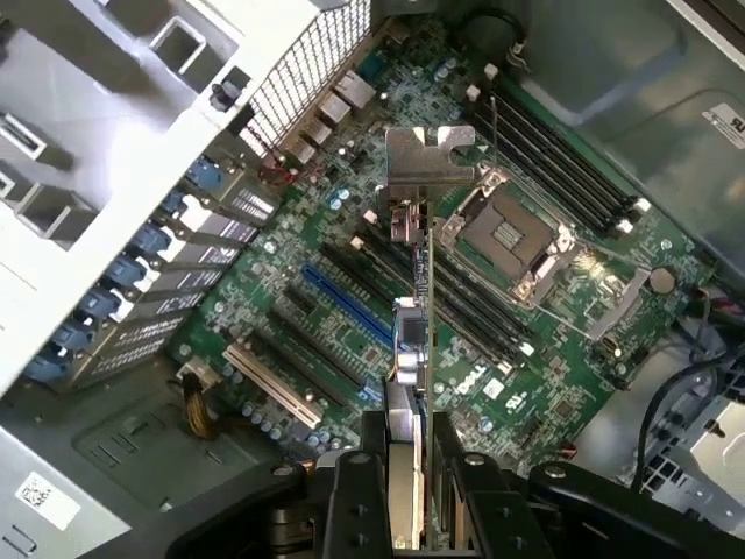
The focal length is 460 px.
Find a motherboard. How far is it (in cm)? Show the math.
Location: (565, 276)
Edge pixels: (293, 184), (594, 415)
Size in pixels = √((594 - 293)² + (415 - 184)²) = 379 px
True size ≈ 28.6 cm
Depth = focal length · true size / size in pixels = 460 · 28.6 / 379 = 34.7 cm
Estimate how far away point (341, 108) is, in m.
0.310
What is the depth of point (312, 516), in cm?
9.5
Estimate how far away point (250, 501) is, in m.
0.088
